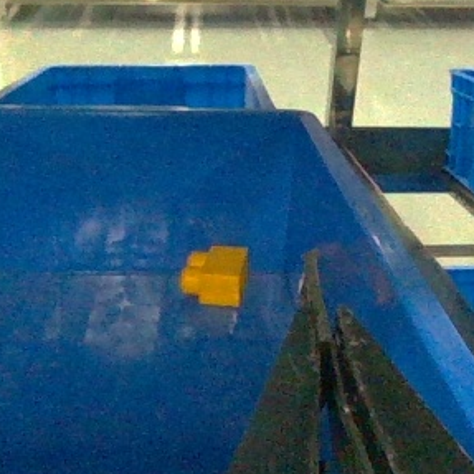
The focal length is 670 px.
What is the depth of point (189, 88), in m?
1.061
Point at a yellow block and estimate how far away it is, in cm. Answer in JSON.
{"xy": [217, 274], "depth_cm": 61.0}
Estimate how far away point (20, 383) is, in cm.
50.7
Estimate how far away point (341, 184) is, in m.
0.458
